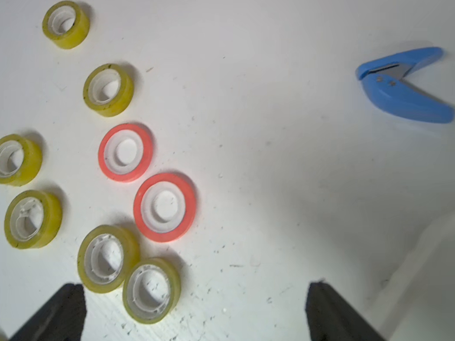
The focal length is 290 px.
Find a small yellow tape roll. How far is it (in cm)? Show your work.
Position in the image: (109, 250)
Opposite edges: (82, 241), (127, 274)
Size in the image = √((127 − 82)² + (274 − 241)²) = 56 px
Real size ≈ 4.6 cm
Distance from the camera = focal length × real size / size in the image = 290 × 4.6 / 56 = 23.8 cm
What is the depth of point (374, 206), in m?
0.22
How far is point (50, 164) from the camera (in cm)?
29.2
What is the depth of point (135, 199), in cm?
25.4
